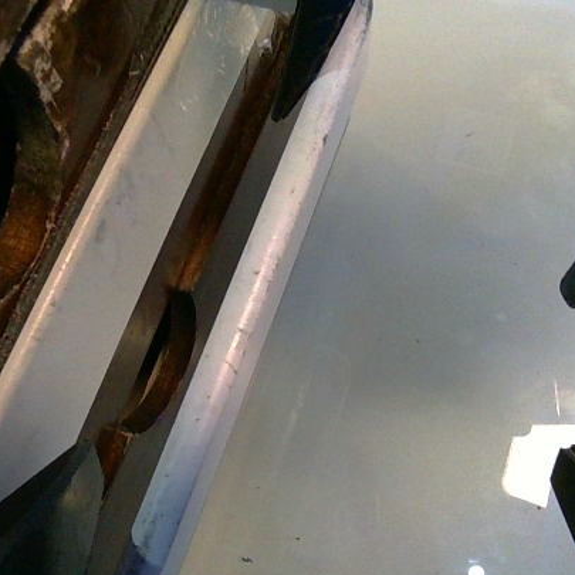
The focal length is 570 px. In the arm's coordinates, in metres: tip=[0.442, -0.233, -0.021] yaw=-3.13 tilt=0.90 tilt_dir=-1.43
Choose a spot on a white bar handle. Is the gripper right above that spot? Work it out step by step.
White bar handle: at (242, 311)
Spot straight below the gripper: (345, 520)
Gap right in the picture ≈ -0.014 m
Gap up in the picture ≈ 0.022 m
Picture right, in the arm's axes = (cos(yaw), sin(yaw)) = (cos(-3.13), sin(-3.13)) = (-1.000, -0.012)
Picture up, in the arm's axes = (-sin(yaw), cos(yaw)) = (0.012, -1.000)
Move = gap right × picture right + gap up × picture up = -0.014 × (-1.000, -0.012) + 0.022 × (0.012, -1.000) = (0.014, -0.022) m
Goal = tip + move = (0.442, -0.233) + (0.014, -0.022) = (0.456, -0.255) m
Distance to move = √(0.014² + (-0.022)²) = 0.026 m
Lined up (within 0.02 m)? 0.026 ≥ 0.02, so no
